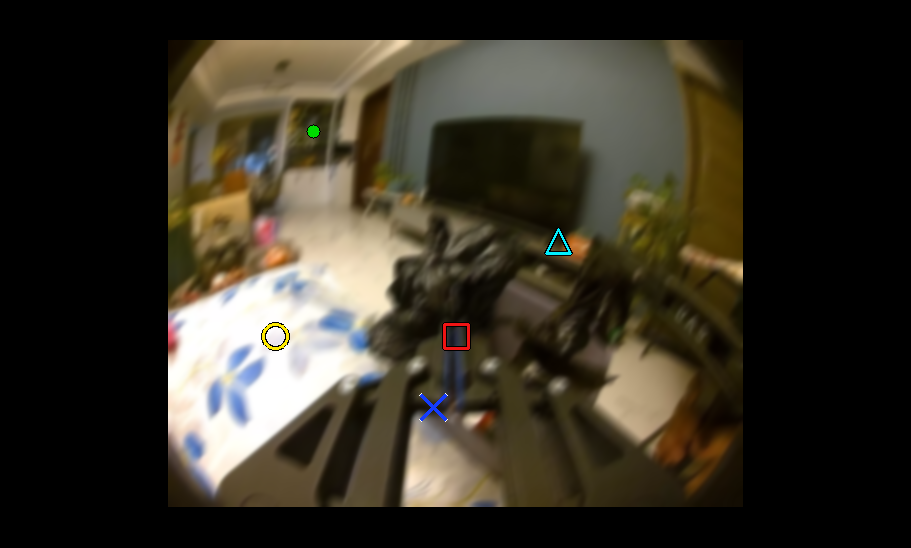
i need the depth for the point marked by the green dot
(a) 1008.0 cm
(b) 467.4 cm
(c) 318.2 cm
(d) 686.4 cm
c
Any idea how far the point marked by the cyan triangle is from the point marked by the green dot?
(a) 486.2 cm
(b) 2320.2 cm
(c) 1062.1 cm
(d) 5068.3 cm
a
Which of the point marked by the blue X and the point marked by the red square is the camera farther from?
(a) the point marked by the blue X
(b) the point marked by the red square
b
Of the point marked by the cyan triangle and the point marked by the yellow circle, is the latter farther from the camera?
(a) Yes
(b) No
b
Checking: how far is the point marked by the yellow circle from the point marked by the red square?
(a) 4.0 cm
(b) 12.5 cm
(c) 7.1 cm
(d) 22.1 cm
d
